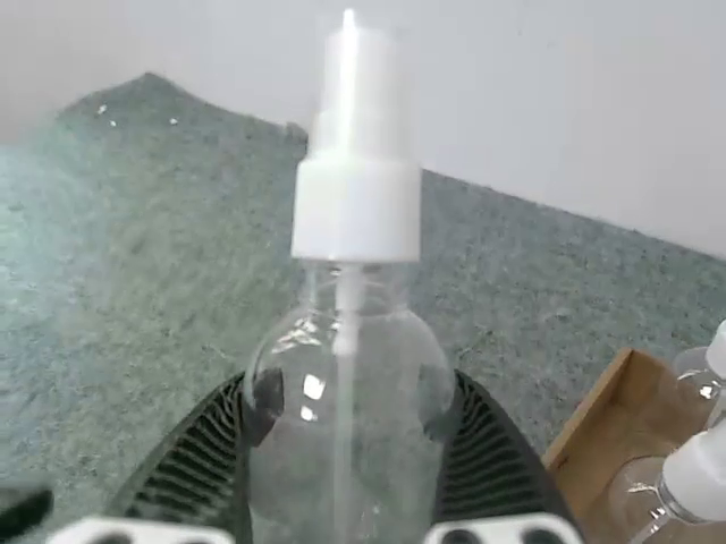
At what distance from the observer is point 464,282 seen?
383 mm

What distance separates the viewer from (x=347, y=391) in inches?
3.82

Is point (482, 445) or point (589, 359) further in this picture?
point (589, 359)

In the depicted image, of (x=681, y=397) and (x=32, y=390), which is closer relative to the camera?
(x=681, y=397)

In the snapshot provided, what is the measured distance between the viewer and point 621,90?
0.36 m

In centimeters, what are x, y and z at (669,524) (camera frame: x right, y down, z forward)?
(10.2, 8.6, 17.6)

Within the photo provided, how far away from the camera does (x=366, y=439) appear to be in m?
0.10

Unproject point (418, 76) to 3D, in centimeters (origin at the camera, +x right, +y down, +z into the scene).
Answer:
(3.8, -16.7, 43.5)

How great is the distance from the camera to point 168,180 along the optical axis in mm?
493

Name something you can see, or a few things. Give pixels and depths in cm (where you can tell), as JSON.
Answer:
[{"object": "cardboard box", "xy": [610, 417], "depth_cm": 29.7}, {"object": "clear bottle", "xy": [346, 374]}]

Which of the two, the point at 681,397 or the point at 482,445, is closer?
the point at 482,445

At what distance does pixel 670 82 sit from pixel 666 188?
3.22 inches

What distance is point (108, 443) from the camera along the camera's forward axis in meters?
0.31

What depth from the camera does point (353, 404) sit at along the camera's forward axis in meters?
0.10

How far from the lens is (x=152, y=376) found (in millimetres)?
336

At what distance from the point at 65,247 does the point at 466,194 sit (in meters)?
0.35

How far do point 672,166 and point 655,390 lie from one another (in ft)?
0.59

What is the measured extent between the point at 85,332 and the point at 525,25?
381 mm
